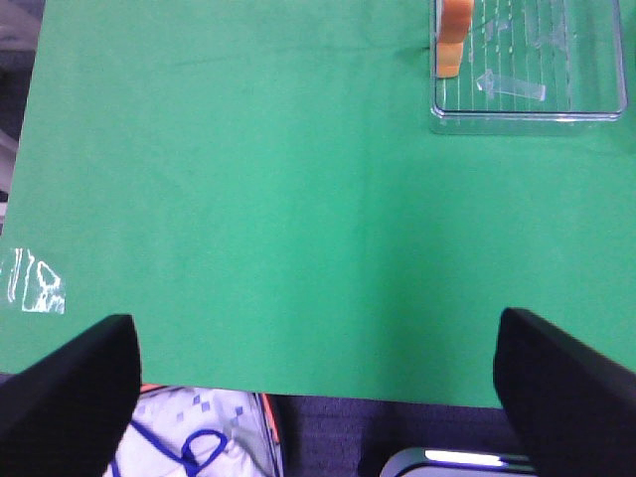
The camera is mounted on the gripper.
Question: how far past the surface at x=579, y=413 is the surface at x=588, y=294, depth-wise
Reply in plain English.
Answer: Measured from the camera, the surface at x=588, y=294 sits behind the surface at x=579, y=413 by 0.277 m.

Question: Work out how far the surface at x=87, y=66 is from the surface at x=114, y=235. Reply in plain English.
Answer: From the surface at x=87, y=66 to the surface at x=114, y=235 it is 0.154 m.

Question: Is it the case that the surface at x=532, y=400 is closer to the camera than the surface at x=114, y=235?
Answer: yes

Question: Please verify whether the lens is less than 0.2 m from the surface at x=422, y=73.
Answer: no

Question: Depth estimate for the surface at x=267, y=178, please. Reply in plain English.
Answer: Along the camera's viewing axis, the surface at x=267, y=178 is 0.400 m out.

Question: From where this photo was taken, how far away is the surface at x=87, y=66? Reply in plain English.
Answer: In camera coordinates, the surface at x=87, y=66 has a depth of 0.431 m.

